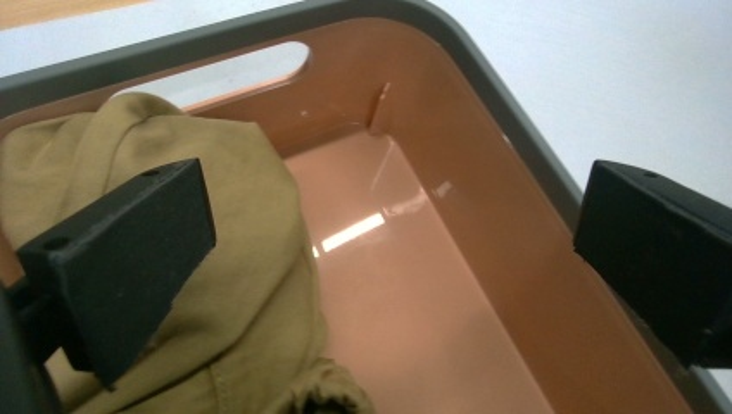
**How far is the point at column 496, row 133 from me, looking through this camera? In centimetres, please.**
Roughly 15.2 cm.

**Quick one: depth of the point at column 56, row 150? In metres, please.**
0.124 m, roughly.

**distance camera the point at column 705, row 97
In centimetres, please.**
The point at column 705, row 97 sits about 28.5 cm away.

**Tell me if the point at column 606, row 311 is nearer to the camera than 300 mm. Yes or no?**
yes

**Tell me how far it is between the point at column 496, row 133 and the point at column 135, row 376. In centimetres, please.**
15.0 cm

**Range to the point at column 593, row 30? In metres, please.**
About 0.293 m from the camera.

